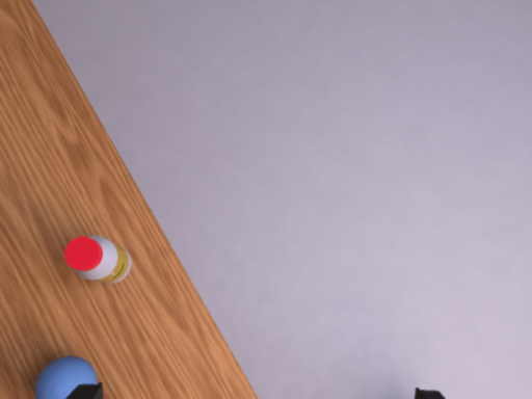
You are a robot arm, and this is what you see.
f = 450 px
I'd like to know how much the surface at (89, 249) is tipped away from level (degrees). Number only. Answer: 0
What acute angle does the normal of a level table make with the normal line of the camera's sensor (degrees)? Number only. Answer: 14
